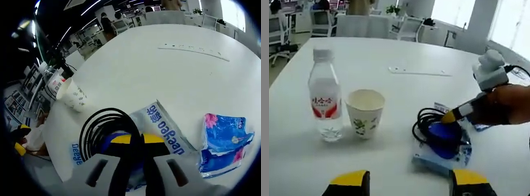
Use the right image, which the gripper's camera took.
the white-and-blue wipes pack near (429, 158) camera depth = 0.253 m
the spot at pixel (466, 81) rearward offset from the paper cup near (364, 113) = 0.414 m
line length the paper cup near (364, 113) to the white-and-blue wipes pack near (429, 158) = 0.136 m
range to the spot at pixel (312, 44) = 0.776 m
